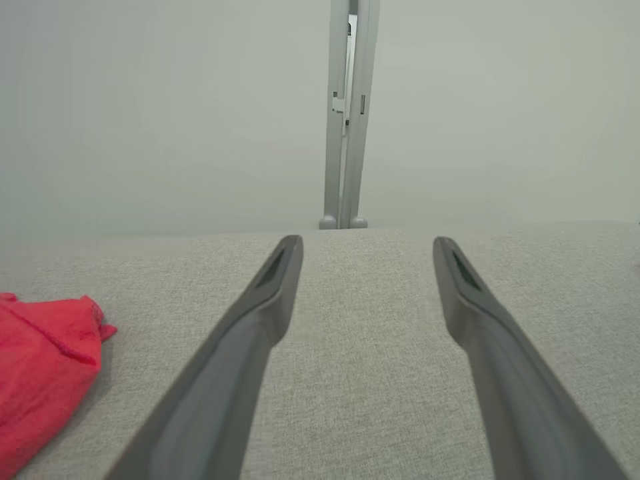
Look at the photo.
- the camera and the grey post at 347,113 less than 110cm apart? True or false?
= true
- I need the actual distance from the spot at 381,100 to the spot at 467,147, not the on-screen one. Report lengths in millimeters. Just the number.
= 227
